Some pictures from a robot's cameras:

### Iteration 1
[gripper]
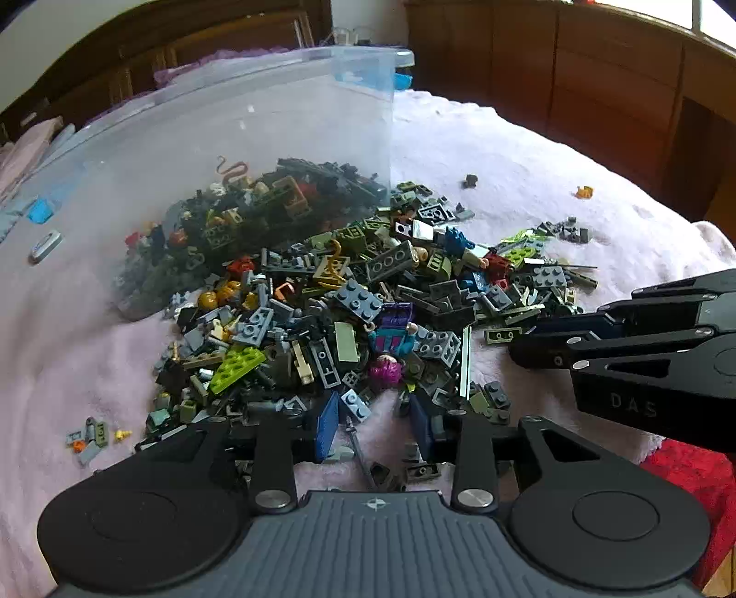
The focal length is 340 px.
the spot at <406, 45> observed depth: 61.9 in

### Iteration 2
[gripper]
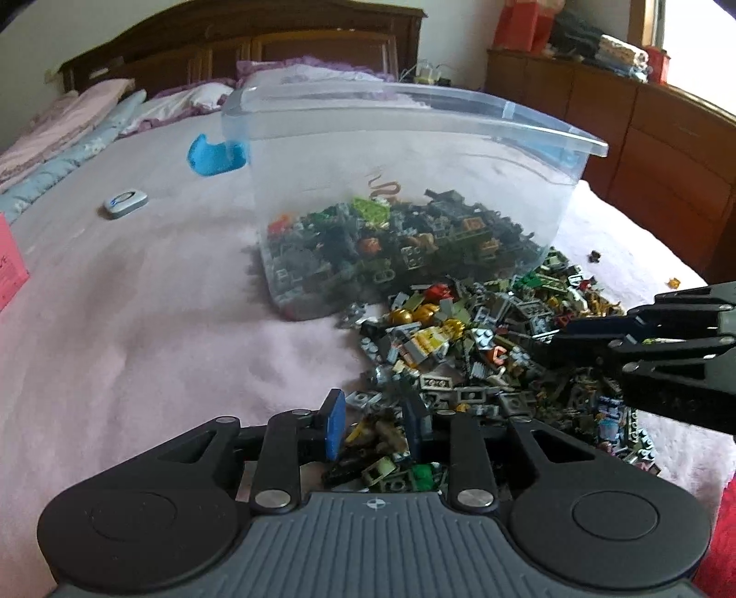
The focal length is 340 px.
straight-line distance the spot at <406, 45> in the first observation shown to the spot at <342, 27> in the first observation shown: 16.5 in
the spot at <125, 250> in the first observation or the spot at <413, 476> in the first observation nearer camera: The spot at <413, 476> in the first observation

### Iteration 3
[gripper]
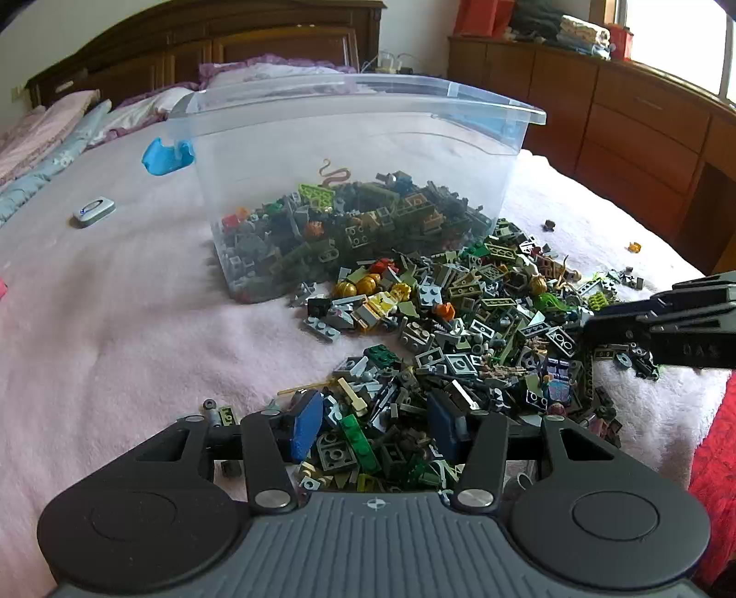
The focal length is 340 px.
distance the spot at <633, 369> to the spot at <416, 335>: 6.7 in
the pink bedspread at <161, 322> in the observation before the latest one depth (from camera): 8.6 in
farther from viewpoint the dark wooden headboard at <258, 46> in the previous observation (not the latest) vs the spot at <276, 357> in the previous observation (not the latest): The dark wooden headboard at <258, 46> in the previous observation (not the latest)

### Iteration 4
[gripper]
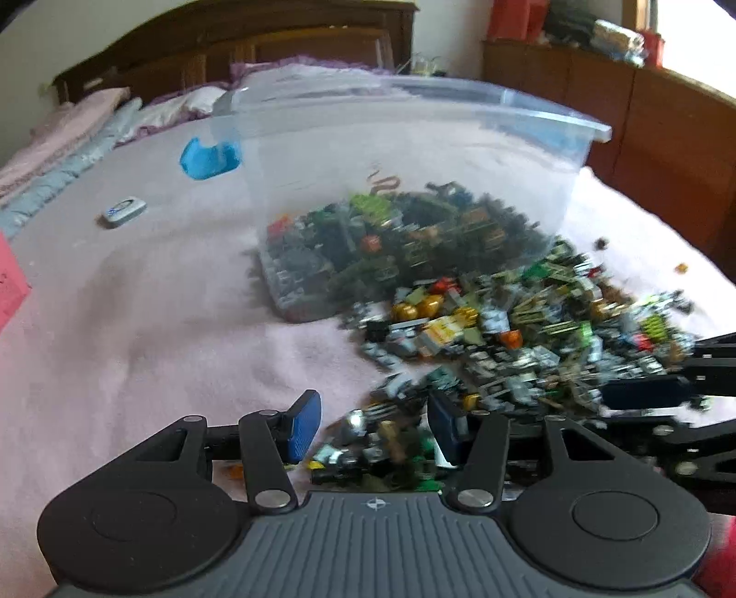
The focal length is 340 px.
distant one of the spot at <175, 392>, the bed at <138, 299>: The bed at <138, 299>
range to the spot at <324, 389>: 7.3 in
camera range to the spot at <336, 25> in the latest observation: 51.1 in
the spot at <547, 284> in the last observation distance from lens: 9.8 in
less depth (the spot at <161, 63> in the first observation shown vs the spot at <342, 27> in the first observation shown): The spot at <161, 63> in the first observation shown
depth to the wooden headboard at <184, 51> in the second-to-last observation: 44.2 in
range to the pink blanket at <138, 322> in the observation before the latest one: 8.4 in
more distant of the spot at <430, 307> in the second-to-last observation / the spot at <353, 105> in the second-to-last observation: The spot at <430, 307> in the second-to-last observation
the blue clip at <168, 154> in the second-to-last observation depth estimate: 7.0 in
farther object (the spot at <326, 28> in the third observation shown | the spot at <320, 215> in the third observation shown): The spot at <326, 28> in the third observation shown
